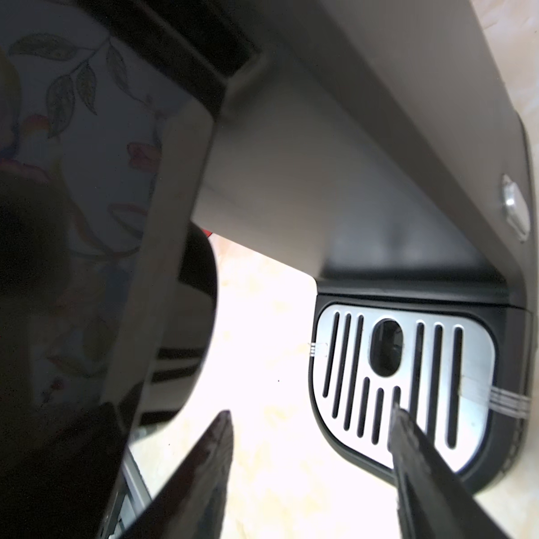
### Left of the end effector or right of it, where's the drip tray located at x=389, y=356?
Right.

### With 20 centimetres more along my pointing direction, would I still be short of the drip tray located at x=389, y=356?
No.

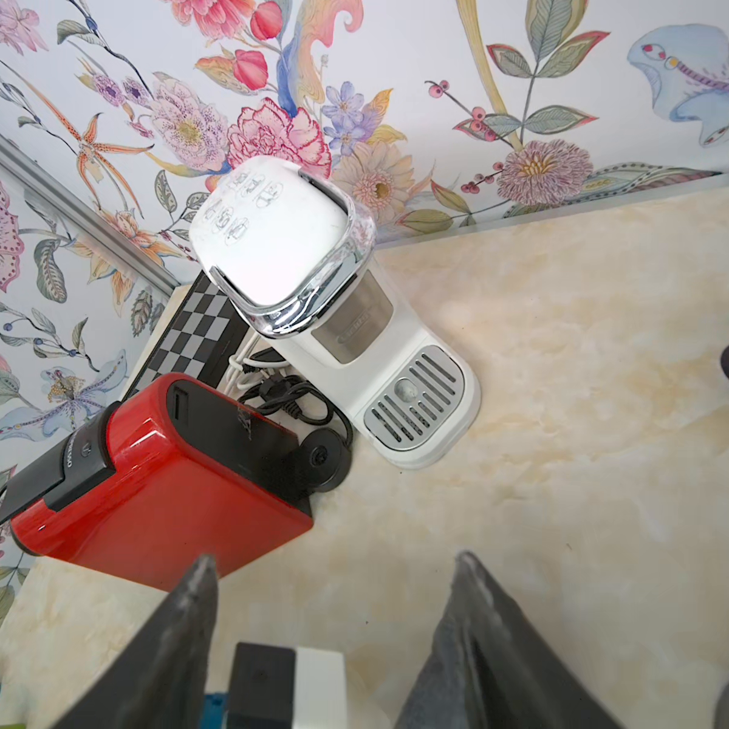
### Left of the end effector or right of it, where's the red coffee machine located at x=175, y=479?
Left.

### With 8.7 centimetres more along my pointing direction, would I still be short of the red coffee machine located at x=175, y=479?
Yes.

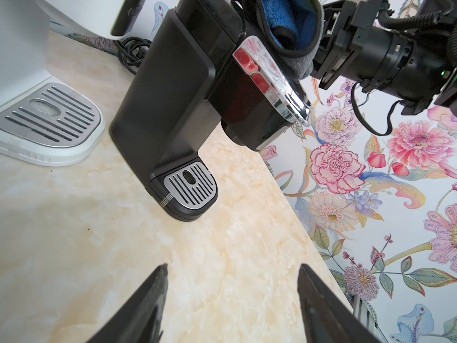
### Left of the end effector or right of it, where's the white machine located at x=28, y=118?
Left.

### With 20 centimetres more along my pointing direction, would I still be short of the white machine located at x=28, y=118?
No.

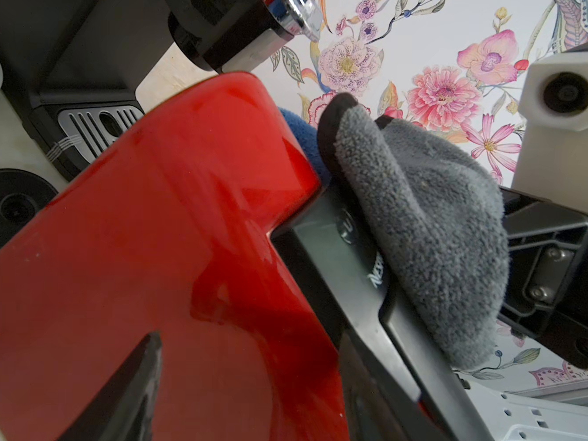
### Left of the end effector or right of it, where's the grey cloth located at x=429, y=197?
Right.

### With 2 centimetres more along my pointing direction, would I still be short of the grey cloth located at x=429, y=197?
Yes.

